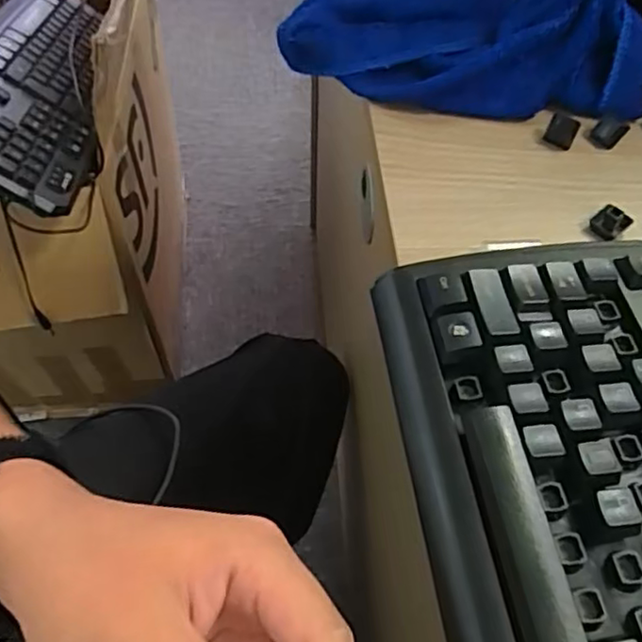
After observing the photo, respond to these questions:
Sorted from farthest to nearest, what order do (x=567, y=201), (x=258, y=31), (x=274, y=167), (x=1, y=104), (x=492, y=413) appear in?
(x=258, y=31) → (x=274, y=167) → (x=1, y=104) → (x=567, y=201) → (x=492, y=413)

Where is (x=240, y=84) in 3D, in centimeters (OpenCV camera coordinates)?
(-20.3, -60.9, 164.2)

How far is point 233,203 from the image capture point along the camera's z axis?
1391 millimetres

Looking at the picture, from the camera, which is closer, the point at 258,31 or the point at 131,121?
the point at 131,121

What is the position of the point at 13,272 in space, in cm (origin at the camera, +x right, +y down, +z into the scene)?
(-32.1, -5.2, 70.2)

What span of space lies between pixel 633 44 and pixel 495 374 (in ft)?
0.86

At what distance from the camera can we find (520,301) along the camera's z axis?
0.28 m

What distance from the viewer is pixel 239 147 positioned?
1517 millimetres

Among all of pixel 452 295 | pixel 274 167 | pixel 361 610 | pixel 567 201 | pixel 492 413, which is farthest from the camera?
pixel 274 167

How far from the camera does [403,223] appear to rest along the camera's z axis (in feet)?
1.11

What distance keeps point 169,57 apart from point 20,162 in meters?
1.21

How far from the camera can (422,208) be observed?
348 millimetres

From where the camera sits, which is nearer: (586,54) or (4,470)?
(4,470)

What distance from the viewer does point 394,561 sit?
0.77 meters

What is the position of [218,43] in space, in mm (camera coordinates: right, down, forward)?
(-268, -734, 1690)

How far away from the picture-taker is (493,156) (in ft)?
1.23

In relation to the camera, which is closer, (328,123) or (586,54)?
(586,54)

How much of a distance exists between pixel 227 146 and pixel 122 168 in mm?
800

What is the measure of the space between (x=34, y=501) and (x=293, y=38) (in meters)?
0.31

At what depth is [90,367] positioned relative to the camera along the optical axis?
92.4cm

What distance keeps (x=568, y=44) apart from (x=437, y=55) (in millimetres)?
81

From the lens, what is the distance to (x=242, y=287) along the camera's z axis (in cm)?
126.7

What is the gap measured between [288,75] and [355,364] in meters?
1.05
